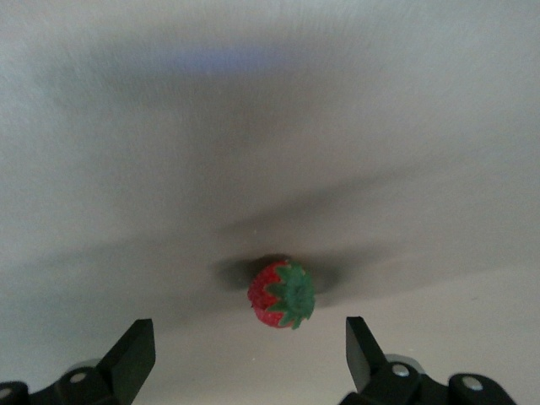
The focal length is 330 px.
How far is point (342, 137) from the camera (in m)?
0.14
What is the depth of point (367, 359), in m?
0.11
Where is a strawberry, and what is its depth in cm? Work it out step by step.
Position in the image: (280, 293)
Endpoints: (258, 318), (307, 274)
Span in the image = sqrt((307 - 258)^2 + (318 - 274)^2) = 66 px
Real span ≈ 3.2 cm
Distance = focal length * real span / span in the image = 330 * 3.2 / 66 = 16.0 cm
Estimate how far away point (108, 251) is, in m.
0.17
